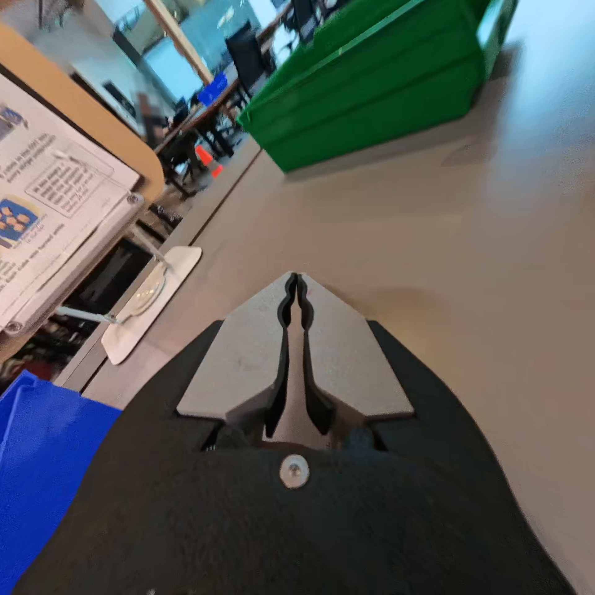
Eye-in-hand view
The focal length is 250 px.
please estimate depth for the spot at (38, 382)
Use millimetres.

It's roughly 235 mm from the lens.

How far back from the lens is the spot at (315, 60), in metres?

Around 0.427 m.

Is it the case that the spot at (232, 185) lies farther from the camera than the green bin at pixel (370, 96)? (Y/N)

Y

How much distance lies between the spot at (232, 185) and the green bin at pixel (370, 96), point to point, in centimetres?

roughly 36.5 cm

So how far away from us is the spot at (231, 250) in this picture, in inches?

14.7 in, roughly.

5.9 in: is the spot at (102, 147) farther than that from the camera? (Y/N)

Y

